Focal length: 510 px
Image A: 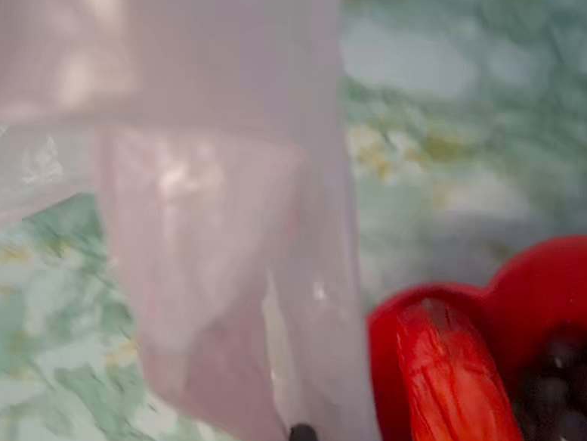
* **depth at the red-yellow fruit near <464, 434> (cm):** 21.6
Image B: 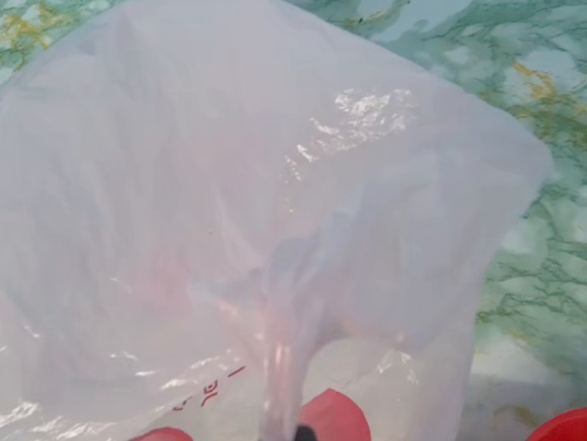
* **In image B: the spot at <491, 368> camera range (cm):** 31.5
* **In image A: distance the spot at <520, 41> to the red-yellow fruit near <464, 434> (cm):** 19.8
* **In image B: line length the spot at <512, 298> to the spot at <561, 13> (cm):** 19.8
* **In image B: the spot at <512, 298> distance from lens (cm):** 32.2
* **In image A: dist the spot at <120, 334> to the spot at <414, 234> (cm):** 18.6
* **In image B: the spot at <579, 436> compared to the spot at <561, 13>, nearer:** spot at <579, 436>
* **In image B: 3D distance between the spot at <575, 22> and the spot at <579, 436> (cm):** 25.8
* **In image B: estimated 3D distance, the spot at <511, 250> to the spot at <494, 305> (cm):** 3.5
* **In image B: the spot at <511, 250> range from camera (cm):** 33.1
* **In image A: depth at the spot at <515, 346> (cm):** 25.6
